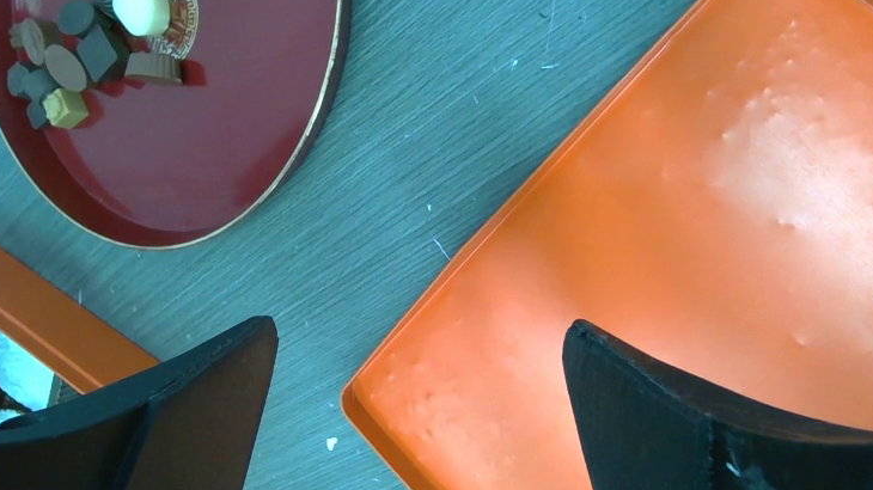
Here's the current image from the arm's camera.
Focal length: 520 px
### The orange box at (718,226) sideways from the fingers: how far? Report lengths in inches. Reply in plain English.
Laterally, the orange box at (718,226) lies away from the gripper tips by 5.5 inches to the right.

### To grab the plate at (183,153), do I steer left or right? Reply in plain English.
Measured against the claw, the plate at (183,153) lies left.

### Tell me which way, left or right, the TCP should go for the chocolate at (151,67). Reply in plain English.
Aligning the TCP with the chocolate at (151,67) requires a shift to the left.

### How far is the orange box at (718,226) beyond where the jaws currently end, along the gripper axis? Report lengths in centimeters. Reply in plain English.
Moving straight along its axis, the tool tip reaches the level of the orange box at (718,226) after 8.8 centimeters.

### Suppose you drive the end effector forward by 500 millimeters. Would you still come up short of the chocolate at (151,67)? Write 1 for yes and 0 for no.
0

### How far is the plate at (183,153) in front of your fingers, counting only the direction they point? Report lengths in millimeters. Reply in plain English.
The fingertips would draw level with the plate at (183,153) after a forward move of 198 millimeters.

